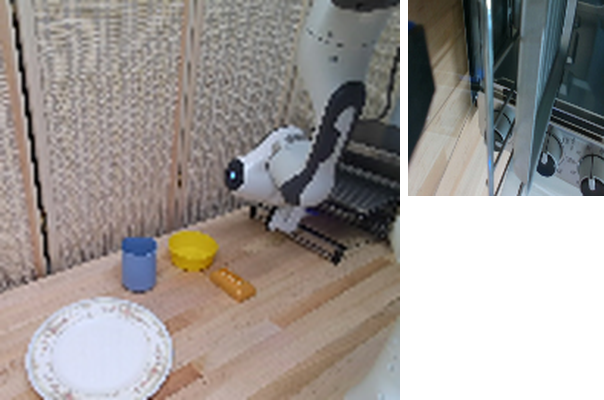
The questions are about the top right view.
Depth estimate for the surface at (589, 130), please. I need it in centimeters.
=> 22.2 cm.
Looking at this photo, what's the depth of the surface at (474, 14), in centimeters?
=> 21.0 cm.
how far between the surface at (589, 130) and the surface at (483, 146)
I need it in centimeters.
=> 21.1 cm.
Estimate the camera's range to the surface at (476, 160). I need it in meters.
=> 0.346 m.
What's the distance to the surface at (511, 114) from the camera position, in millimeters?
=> 252 mm.
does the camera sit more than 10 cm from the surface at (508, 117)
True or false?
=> True.
